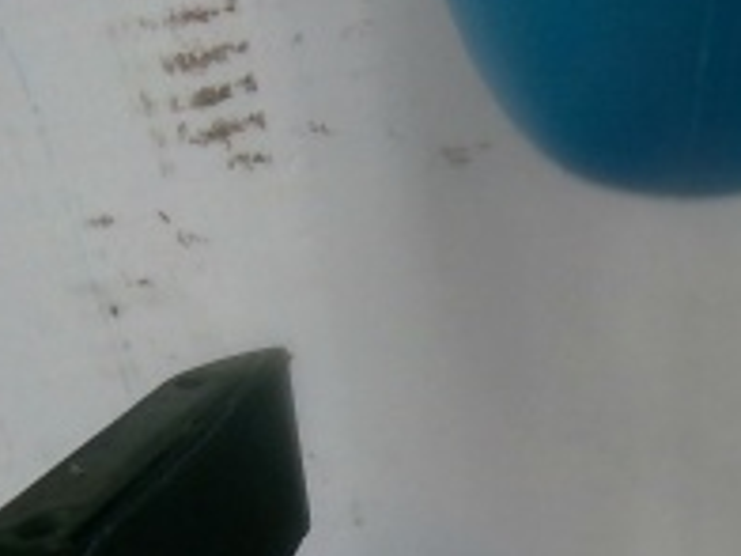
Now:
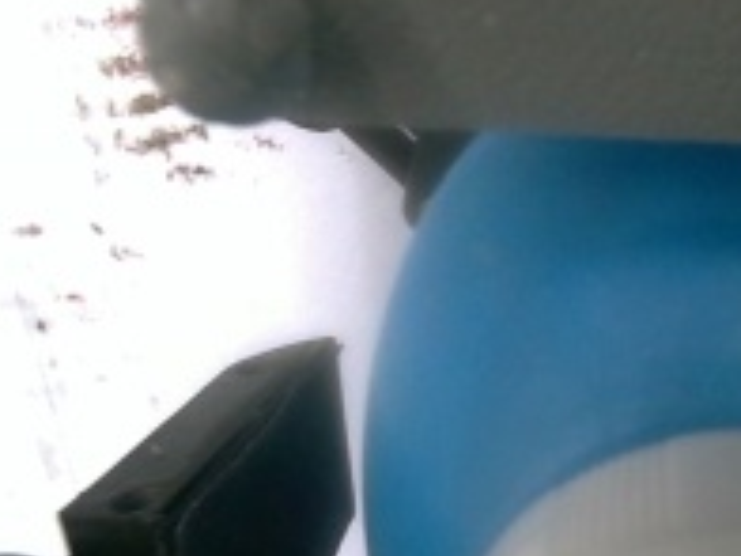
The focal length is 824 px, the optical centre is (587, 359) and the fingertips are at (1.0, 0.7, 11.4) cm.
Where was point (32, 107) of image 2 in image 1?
[98, 106]
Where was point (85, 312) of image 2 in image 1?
[154, 295]
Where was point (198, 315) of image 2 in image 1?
[260, 295]
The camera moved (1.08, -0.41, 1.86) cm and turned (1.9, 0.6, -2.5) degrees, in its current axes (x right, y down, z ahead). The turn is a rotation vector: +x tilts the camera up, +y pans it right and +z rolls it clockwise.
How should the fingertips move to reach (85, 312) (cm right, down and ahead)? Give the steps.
Same point in image 1: (154, 295)
Lens distortion: small
With the camera's turn undone = (154, 295) rotated by (-1.9, -0.6, 2.5) degrees = (147, 303)
Disparity in x = 147 - 85 = 62 px
Pixels from centre = 147 - 587 = -440 px
Depth = (focal length * move right - pixels from centre * move ahead) / disparity = (824 * 1.08 - (-440) * 1.86) / 62 = (889.92 - (-818.4)) / 62 = 1708.32 / 62 = 27.6 cm
Right of the camera ≈ -17.0 cm
Down from the camera ≈ -1.6 cm
From the fingertips = (right, down, depth) - fingertips = (-17.0, -1.6, 27.6) - (1.0, 0.7, 11.4) = (-18.0, -2.3, 16.2) cm
Would the fingertips close on that exact spot? no
